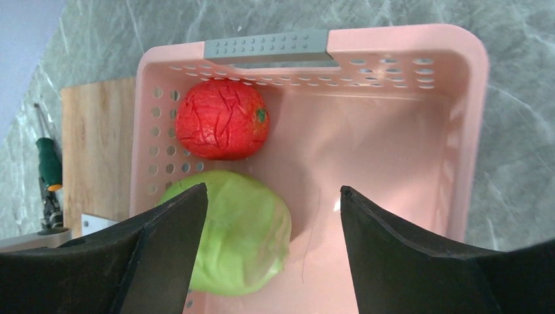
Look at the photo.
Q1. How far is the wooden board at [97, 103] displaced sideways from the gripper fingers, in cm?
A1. Should be 23 cm left.

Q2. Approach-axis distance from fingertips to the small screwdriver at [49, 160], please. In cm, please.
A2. Close to 18 cm.

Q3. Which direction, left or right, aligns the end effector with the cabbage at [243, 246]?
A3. Left, I think.

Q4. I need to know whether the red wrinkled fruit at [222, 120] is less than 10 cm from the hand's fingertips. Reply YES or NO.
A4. YES

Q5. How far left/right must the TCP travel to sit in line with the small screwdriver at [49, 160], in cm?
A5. 34 cm left.

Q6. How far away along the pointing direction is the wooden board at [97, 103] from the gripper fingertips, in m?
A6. Approx. 0.20 m.

